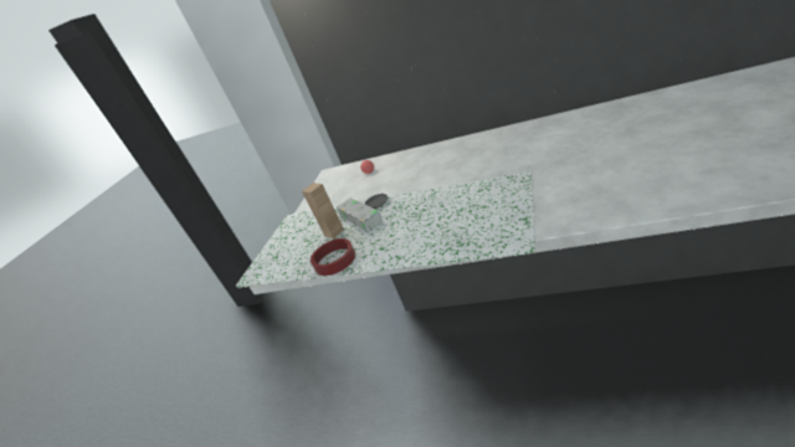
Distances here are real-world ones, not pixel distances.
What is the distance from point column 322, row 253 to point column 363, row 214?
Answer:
About 12.7 cm.
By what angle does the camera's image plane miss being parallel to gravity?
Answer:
About 30°.
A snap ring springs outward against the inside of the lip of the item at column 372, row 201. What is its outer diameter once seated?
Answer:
About 5.5 cm.
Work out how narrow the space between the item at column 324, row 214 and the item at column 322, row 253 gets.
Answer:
About 4.2 cm.
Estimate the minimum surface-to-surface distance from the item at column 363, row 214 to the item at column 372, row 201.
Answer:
About 0.9 cm.
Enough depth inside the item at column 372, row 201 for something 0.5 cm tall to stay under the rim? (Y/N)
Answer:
Y.
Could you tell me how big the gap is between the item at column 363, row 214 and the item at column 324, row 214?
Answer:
About 2.5 cm.
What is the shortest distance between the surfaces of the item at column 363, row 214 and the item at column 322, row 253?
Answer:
About 5.5 cm.
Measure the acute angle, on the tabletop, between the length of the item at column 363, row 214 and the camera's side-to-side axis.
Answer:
About 54°.
